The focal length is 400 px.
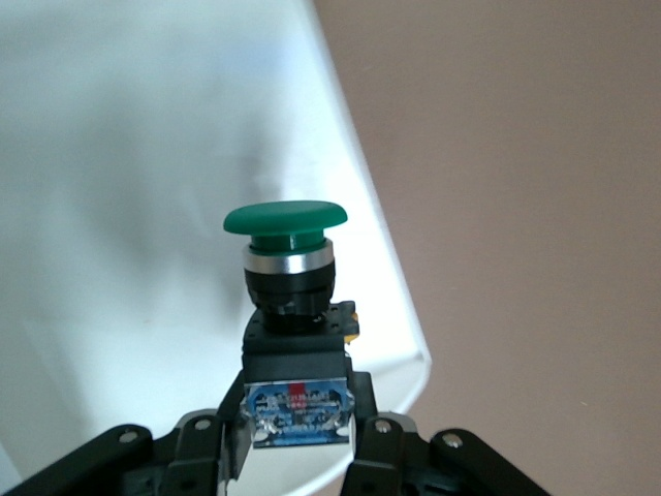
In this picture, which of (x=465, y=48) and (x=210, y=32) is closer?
(x=210, y=32)

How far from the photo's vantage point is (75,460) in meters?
0.101

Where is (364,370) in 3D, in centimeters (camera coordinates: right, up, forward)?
(2.3, -8.9, 29.3)

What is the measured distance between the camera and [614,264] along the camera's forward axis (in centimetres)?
33.4

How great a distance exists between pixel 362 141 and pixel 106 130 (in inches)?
6.18

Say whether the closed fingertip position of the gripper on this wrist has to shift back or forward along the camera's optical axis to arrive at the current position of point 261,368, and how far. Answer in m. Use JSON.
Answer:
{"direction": "back", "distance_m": 0.040}

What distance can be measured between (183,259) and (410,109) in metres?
0.185

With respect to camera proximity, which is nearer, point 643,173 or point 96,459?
point 96,459

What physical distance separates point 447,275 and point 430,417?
0.398ft

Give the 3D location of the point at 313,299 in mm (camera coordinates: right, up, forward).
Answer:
(-6, -16, 130)

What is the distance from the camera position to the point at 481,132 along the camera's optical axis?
296mm

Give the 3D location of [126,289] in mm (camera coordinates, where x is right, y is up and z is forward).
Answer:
(-120, -23, 230)

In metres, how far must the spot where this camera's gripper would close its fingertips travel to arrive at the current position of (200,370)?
0.111

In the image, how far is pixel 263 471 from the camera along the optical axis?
0.782ft

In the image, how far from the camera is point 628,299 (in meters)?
0.342

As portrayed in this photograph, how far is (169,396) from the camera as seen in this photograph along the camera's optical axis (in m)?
0.244

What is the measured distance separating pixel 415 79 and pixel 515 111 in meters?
0.083

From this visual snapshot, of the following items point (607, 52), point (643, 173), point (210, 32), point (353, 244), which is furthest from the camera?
point (643, 173)

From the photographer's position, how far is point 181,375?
9.62 inches

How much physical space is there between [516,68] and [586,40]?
0.062m

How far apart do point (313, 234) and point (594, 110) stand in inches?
11.63

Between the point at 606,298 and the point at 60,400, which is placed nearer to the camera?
the point at 60,400

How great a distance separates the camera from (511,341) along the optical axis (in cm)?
32.9

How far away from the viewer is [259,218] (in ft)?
0.414

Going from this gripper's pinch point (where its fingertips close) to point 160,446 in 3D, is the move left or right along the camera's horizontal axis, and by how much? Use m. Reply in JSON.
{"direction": "left", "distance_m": 0.039}

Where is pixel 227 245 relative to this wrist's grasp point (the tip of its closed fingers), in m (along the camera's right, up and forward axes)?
(-0.053, 0.062, 0.080)

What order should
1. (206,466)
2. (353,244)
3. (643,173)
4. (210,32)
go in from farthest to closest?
(643,173), (353,244), (210,32), (206,466)
